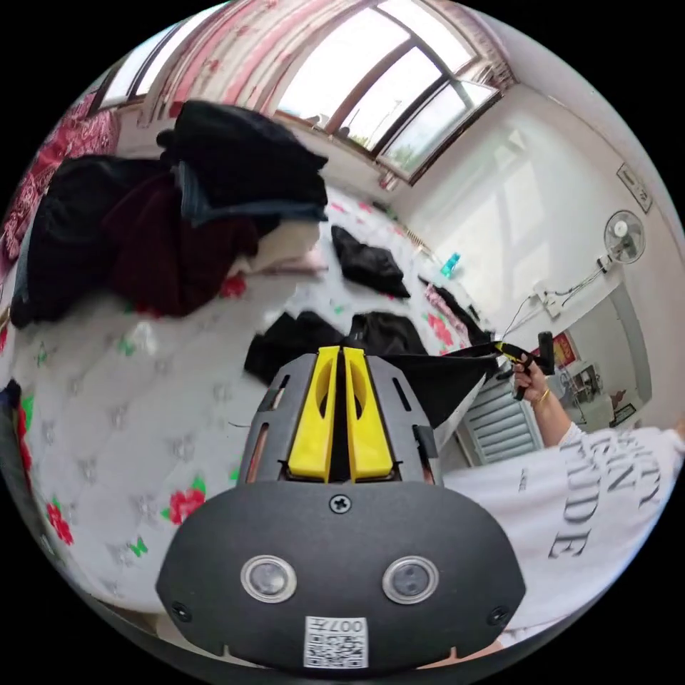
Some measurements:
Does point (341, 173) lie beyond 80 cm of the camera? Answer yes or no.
Yes.

